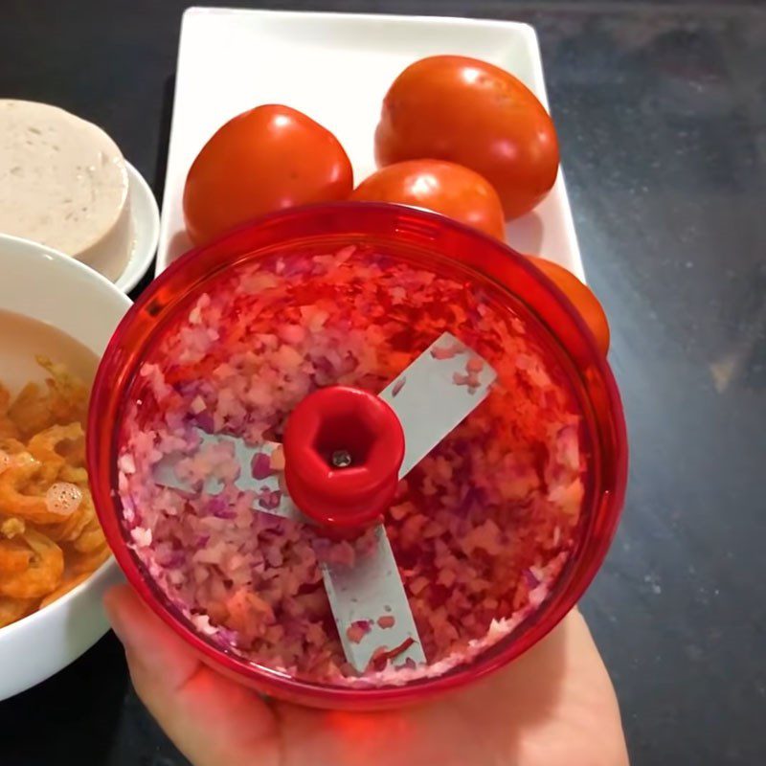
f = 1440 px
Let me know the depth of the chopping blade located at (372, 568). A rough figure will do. 37 centimeters.
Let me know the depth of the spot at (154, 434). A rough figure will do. 37 centimeters.
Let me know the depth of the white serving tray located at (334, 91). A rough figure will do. 54 centimeters.
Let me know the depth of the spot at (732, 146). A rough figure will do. 59 centimeters.
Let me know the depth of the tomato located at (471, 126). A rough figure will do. 47 centimeters.
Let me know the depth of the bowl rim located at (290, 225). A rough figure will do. 37 centimeters.
